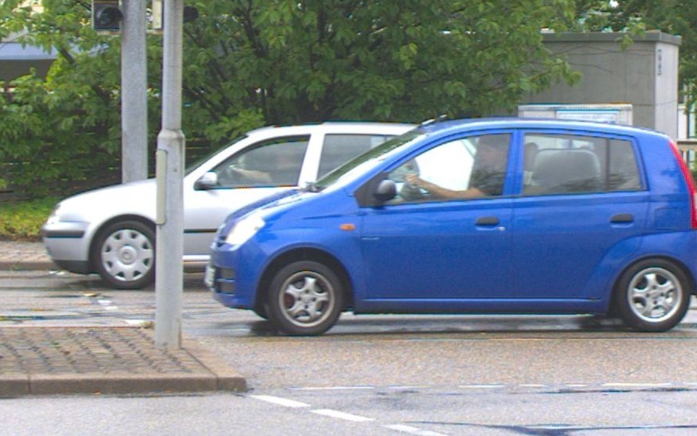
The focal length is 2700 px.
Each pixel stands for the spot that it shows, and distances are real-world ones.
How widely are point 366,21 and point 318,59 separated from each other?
784 millimetres

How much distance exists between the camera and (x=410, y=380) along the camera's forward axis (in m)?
15.5

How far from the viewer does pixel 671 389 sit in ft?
50.1

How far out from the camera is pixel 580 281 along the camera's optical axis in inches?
714

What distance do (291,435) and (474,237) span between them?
511cm

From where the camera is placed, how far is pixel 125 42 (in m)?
28.4

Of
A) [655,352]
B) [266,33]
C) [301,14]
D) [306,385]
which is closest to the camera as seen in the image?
[306,385]

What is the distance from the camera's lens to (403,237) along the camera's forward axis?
18.0 meters

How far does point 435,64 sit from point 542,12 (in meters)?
1.24

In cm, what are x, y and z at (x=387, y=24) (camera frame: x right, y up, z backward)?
(41, 202, -2825)

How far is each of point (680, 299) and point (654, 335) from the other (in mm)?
302

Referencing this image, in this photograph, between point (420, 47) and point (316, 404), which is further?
point (420, 47)

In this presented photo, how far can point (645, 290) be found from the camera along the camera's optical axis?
1822cm

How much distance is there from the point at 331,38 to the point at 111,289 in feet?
17.3

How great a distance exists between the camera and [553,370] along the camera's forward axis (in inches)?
630

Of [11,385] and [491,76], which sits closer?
[11,385]

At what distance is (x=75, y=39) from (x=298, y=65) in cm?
258

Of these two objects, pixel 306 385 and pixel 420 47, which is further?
pixel 420 47

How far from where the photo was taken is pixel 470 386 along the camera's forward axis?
15403mm

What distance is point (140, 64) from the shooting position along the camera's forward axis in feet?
93.5

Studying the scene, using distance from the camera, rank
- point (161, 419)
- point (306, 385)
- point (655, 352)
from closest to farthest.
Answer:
1. point (161, 419)
2. point (306, 385)
3. point (655, 352)

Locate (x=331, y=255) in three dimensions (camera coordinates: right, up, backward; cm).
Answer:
(-11, -25, -1792)

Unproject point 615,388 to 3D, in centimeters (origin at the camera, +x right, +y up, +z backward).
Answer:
(149, -95, -1513)
